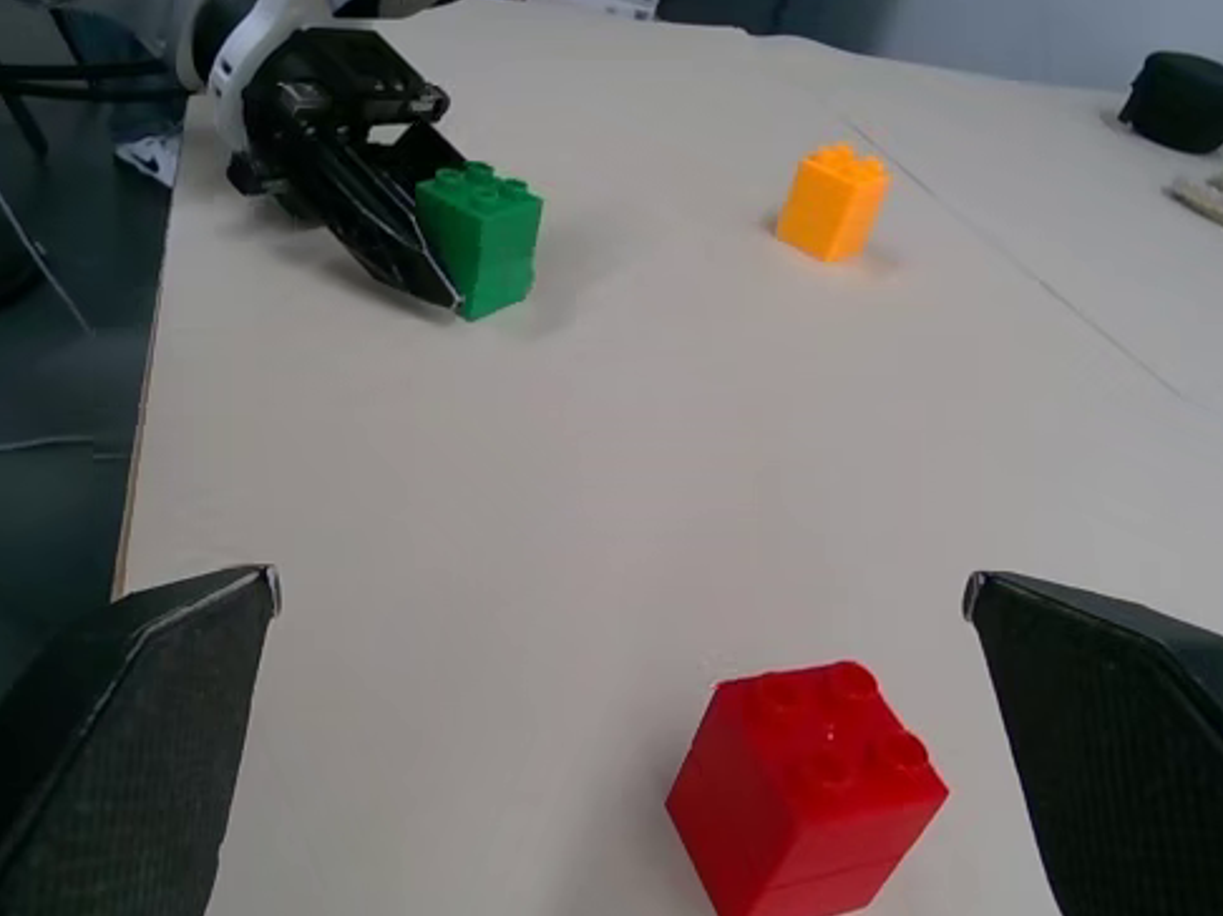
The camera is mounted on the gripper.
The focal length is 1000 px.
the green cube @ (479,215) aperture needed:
38 millimetres
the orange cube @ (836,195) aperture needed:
39 millimetres
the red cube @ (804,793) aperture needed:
47 millimetres
